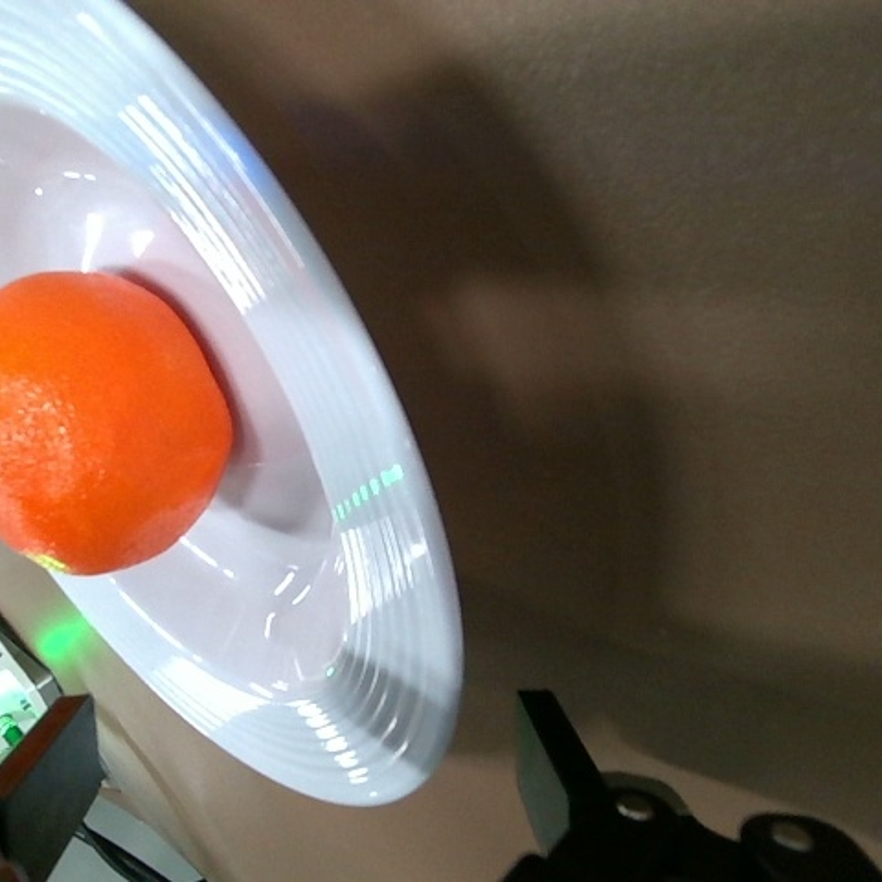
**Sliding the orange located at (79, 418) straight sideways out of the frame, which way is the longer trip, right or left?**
right

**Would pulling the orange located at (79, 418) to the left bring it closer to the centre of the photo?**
no

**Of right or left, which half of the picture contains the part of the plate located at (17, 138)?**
left

